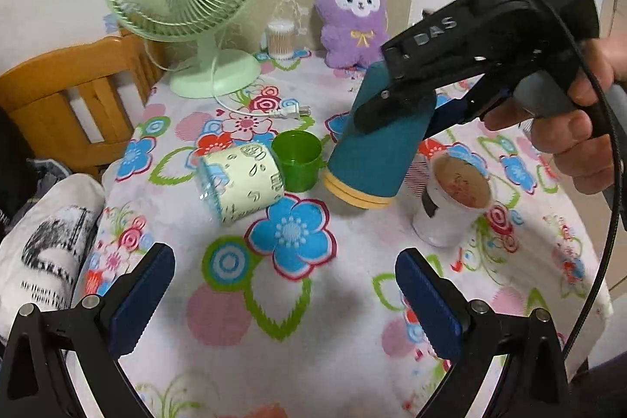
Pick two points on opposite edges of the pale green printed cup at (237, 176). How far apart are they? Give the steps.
True span ≈ 6.3 cm
Edges: (229, 147), (249, 215)
Apparent span = √((249 − 229)² + (215 − 147)²) = 71 px
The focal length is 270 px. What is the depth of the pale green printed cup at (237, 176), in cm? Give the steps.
Depth = focal length × true span ÷ apparent span = 270 × 6.3 ÷ 71 = 24.0 cm
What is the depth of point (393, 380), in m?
0.151
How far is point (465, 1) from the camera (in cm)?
7.8
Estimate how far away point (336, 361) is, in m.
0.168
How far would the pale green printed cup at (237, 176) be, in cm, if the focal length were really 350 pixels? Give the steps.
Depth = focal length × true span ÷ apparent span = 350 × 6.3 ÷ 71 = 31.1 cm
